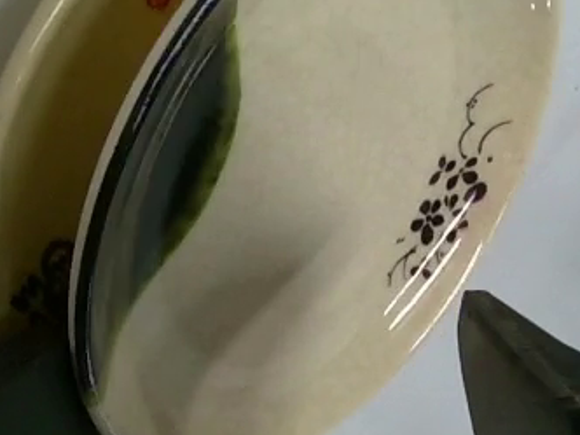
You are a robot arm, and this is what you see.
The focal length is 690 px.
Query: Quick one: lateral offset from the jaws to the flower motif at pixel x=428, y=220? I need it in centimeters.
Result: right 3.9
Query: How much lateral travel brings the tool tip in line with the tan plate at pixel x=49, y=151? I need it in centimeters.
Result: left 3.9
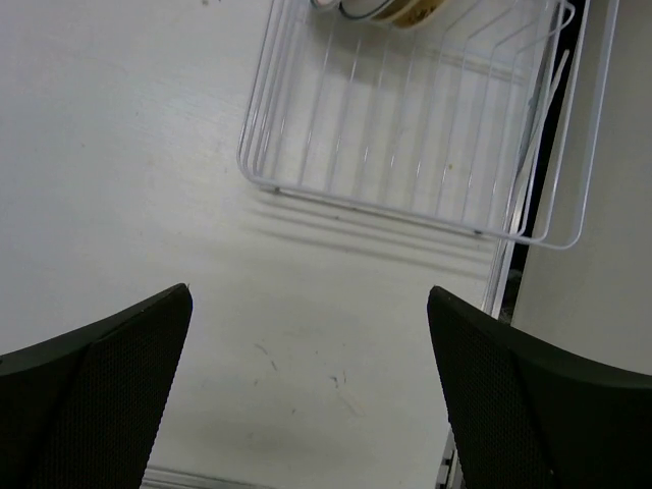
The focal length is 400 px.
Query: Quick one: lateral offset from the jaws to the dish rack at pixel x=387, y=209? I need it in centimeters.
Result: right 7.3
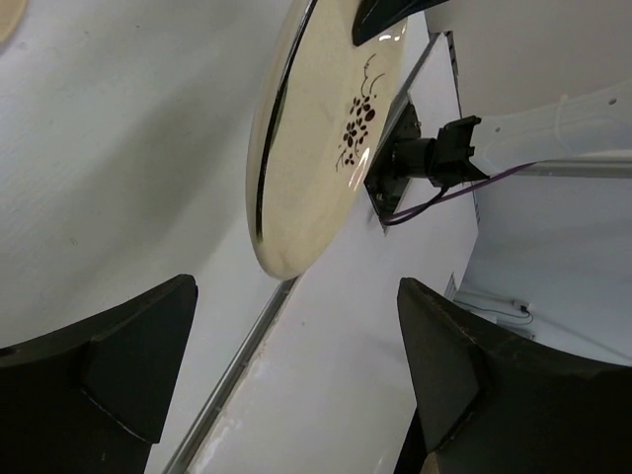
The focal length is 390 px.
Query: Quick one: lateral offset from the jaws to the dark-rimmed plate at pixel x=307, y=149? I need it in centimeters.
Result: right 0.4
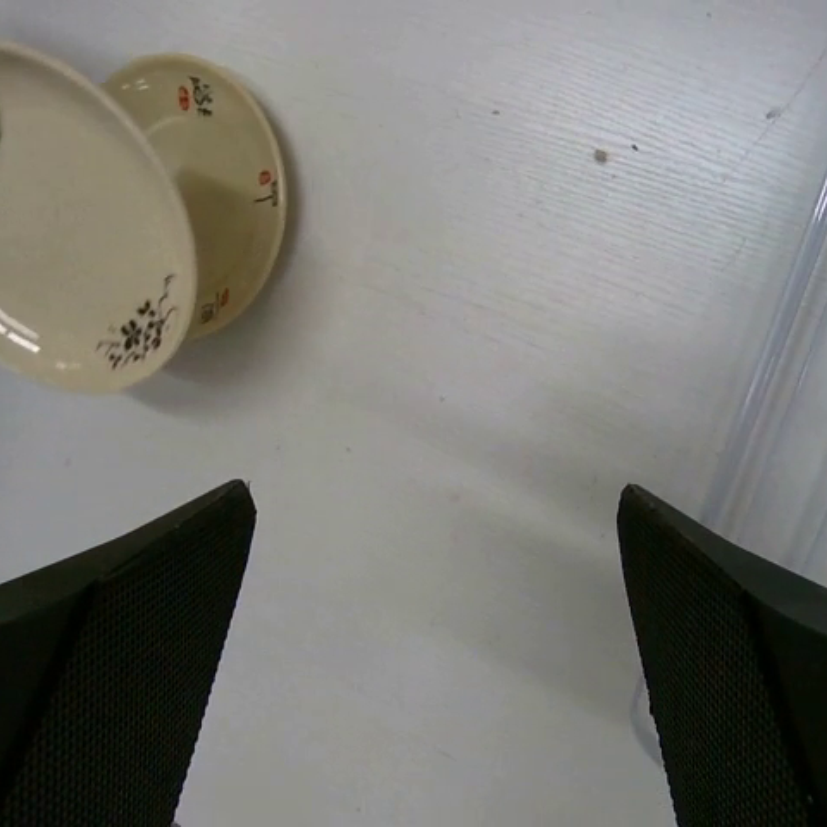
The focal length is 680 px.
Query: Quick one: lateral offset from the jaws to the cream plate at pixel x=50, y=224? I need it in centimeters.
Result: left 18.6
